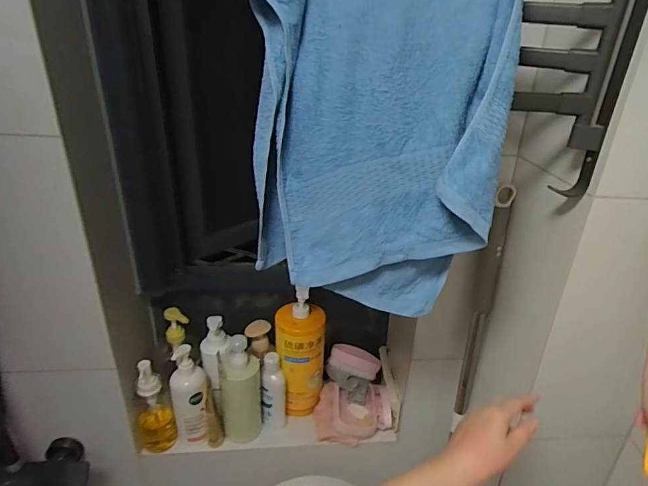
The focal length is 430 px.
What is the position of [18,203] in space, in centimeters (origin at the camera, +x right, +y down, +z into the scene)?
(-40.4, -5.2, 61.1)

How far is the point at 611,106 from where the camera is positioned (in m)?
0.45

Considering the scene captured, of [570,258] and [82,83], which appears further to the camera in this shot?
[82,83]

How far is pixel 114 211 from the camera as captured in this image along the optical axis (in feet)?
2.55

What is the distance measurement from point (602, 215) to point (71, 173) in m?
0.70

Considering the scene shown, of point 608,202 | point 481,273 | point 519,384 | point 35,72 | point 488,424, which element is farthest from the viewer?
point 481,273

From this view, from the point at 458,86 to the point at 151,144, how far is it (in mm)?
557

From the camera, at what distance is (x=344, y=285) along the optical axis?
0.48 m

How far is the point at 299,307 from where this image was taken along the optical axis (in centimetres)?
87.4

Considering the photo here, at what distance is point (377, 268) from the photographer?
0.47m

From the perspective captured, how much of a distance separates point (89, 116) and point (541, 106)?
0.64 metres

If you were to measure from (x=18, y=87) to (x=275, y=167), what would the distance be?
33.4 cm

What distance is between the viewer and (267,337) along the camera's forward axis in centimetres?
92.4

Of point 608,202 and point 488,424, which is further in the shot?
point 608,202

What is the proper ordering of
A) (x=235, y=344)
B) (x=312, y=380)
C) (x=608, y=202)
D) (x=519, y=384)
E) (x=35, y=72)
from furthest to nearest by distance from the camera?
(x=312, y=380)
(x=235, y=344)
(x=519, y=384)
(x=35, y=72)
(x=608, y=202)

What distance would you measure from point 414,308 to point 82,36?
1.994ft

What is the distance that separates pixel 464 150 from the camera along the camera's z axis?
41.5 cm

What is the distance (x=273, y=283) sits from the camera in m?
1.12

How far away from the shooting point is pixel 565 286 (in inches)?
20.62

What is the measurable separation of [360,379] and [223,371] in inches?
12.25

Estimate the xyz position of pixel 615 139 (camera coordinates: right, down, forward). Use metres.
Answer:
(0.317, -0.112, 0.442)

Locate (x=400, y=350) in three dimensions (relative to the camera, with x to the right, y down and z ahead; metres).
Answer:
(0.166, 0.230, 0.895)

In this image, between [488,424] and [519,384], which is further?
[519,384]
